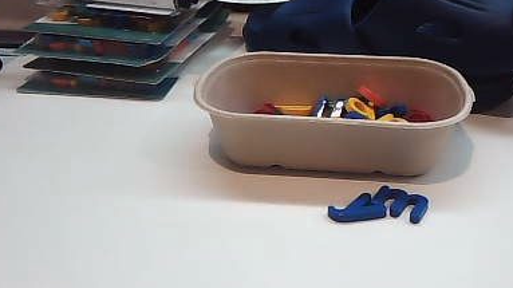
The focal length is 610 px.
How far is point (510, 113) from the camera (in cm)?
50.4
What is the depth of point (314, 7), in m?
0.56
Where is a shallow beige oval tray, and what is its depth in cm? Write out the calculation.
Pixel: (332, 142)
Opposite edges: (199, 107), (464, 120)
Size in pixels = sqrt((464 - 199)**2 + (120 - 107)**2) = 265 px
Actual size ~ 17.2 cm
Depth = focal length * actual size / size in pixels = 610 * 17.2 / 265 = 39.6 cm
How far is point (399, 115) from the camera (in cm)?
46.2
